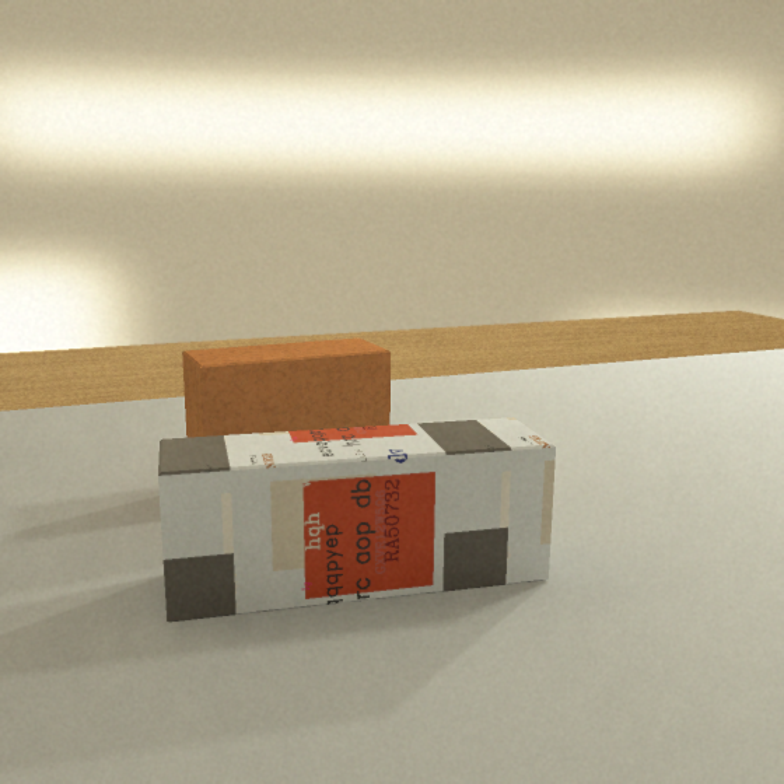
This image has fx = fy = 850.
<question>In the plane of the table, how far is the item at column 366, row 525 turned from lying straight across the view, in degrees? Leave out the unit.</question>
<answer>14</answer>
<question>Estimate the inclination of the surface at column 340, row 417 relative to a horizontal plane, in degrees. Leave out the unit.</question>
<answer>90</answer>
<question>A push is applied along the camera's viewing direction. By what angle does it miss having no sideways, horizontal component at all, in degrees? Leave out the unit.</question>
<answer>76</answer>
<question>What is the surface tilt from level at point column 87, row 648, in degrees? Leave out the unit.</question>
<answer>0</answer>
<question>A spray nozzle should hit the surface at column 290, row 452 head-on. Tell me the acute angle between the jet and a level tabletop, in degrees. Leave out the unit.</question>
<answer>90</answer>
